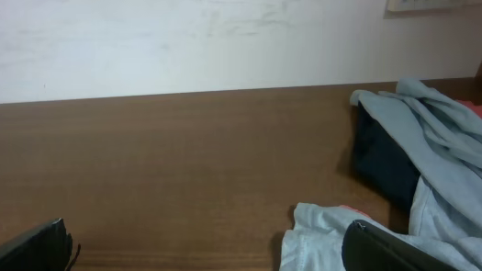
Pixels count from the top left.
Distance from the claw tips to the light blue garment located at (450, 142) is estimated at 39.8 centimeters.
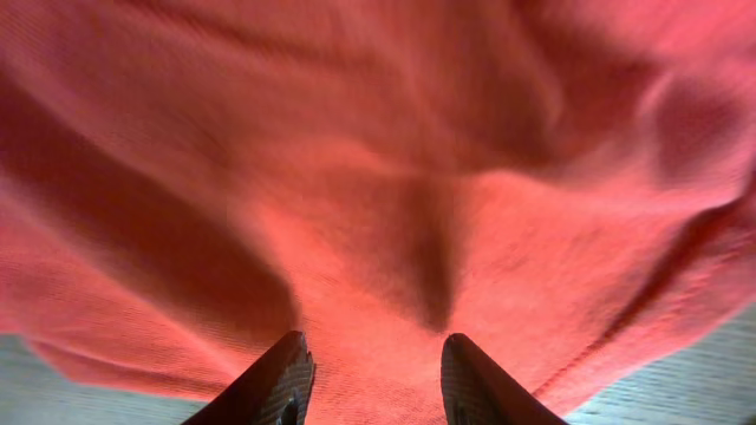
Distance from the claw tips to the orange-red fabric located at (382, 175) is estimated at 4.5 centimeters.
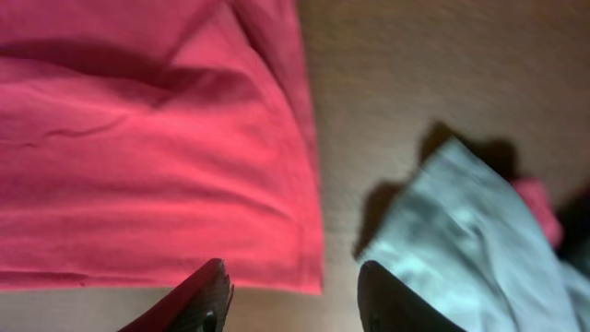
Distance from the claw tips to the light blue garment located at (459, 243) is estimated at 11.2 centimeters.
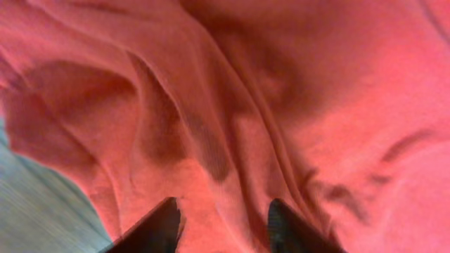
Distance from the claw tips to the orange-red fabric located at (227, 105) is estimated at 4.9 centimeters.
